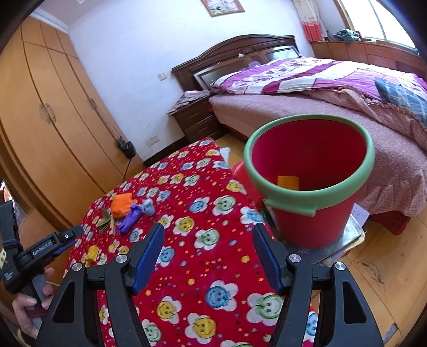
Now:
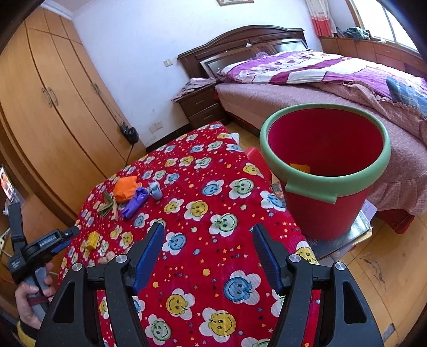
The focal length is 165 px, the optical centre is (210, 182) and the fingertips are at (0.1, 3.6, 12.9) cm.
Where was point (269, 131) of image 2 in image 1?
[252, 147]
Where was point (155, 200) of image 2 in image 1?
[148, 216]
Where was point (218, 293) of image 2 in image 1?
[201, 300]
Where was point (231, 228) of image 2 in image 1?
[213, 242]
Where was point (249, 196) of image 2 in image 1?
[230, 212]
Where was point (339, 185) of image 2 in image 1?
[317, 198]
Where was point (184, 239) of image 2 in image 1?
[173, 252]
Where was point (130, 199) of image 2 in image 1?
[126, 215]
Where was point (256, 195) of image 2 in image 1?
[237, 211]
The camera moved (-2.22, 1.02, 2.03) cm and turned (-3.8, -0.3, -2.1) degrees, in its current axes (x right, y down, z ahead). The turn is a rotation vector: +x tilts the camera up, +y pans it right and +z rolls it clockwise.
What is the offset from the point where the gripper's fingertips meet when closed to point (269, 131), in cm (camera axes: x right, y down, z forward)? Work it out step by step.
Match in image 1: (252, 147)
Lens distortion: too large to triangulate
Estimated depth ≈ 28.4 cm
Right of the camera ≈ 11.0 cm
Down from the camera ≈ -9.6 cm
Offset = (right, down, depth) - fingertips = (11.0, -9.6, 28.4) - (0.1, 3.6, 12.9) = (10.9, -13.2, 15.5) cm
Is that point where the fingertips would close? no
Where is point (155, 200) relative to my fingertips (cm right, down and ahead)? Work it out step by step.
Match in image 1: (148, 216)
Lens distortion: small
Without the rotation = (148, 216) rotated by (3.8, 0.3, 2.1) degrees = (149, 202)
Shift in x = 149 - 155 = -6 px, too small to triangulate
Estimated depth ≈ 30.5 cm
Right of the camera ≈ -10.5 cm
Down from the camera ≈ 3.4 cm
Offset = (right, down, depth) - fingertips = (-10.5, 3.4, 30.5) - (0.1, 3.6, 12.9) = (-10.6, -0.2, 17.6) cm
Is that point where the fingertips would close? no
